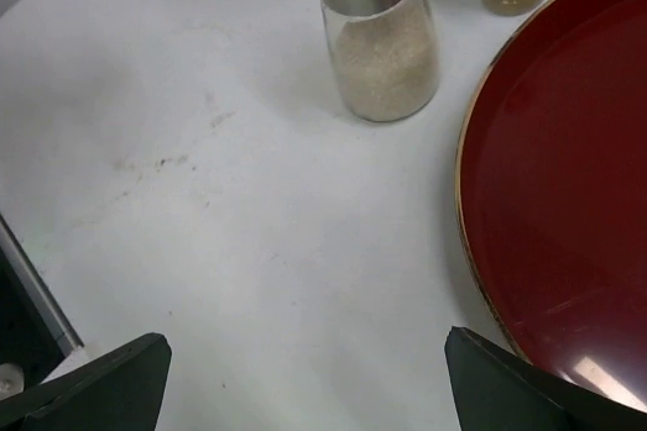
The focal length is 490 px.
To line the gripper up with the jar at [376, 17], it needs to move 32 millimetres to the right.
Distance from the claw tips to the round red tray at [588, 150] is estimated at 203 millimetres.
